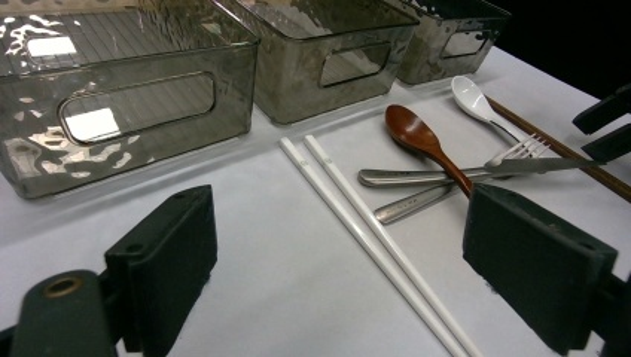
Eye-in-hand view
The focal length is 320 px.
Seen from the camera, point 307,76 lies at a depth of 249 mm.
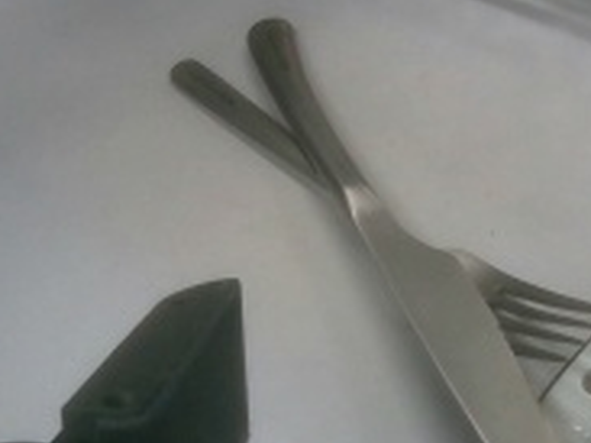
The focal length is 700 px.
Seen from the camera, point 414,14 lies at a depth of 272 mm.
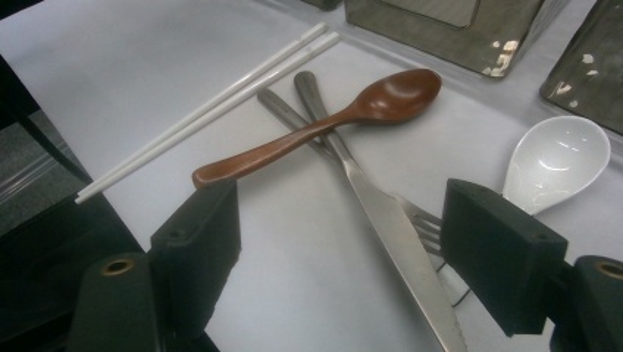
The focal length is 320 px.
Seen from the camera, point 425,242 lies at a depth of 170 mm.
